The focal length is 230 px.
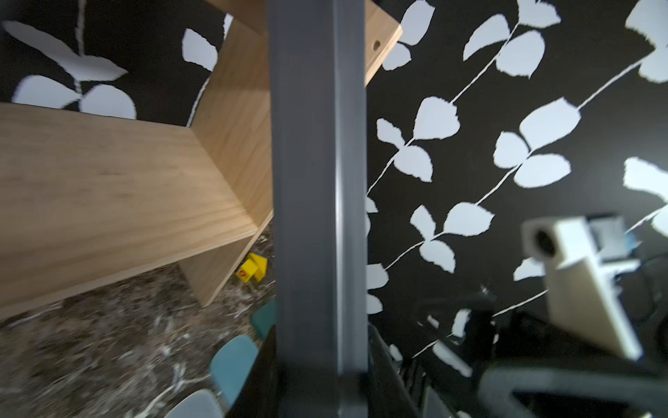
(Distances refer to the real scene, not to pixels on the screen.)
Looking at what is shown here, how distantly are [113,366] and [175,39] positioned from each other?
470mm

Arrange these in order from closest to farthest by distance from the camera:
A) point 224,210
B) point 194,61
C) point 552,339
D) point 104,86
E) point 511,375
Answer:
point 511,375
point 552,339
point 224,210
point 104,86
point 194,61

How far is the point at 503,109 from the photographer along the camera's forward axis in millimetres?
502

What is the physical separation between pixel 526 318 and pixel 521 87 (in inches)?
19.39

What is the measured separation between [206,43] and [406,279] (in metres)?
0.69

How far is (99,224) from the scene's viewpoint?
0.21 meters

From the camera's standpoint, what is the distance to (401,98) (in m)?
0.60

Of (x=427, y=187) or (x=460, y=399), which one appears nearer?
(x=460, y=399)

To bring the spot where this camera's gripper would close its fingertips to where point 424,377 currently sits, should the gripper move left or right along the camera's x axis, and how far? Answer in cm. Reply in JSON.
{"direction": "right", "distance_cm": 3.4}

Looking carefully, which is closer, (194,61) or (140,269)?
(140,269)

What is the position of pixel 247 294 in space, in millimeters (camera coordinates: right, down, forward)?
(-167, 177, 486)

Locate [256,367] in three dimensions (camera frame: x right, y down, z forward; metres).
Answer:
(-0.017, 0.036, 0.055)

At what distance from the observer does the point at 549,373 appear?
0.346 feet

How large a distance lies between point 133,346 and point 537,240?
0.48 metres

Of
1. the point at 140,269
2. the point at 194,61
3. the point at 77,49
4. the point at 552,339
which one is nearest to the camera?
the point at 552,339

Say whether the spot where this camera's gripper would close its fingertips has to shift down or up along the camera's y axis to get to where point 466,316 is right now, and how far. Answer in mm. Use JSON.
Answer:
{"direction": "down", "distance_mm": 42}

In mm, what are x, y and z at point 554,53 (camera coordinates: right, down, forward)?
(439, -271, 452)

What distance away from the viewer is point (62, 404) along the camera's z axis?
0.26 metres

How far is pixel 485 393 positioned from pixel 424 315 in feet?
0.33

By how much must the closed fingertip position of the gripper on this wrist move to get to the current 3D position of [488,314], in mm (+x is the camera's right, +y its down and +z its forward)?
(138, 40, 107)

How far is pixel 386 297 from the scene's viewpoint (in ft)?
2.27

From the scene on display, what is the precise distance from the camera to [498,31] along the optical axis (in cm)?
48.8

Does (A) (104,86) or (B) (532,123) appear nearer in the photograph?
(A) (104,86)

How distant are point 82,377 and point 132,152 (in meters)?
0.26

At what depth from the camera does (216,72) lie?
325mm

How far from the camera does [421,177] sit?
1.975 ft

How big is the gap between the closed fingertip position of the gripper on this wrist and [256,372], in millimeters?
47
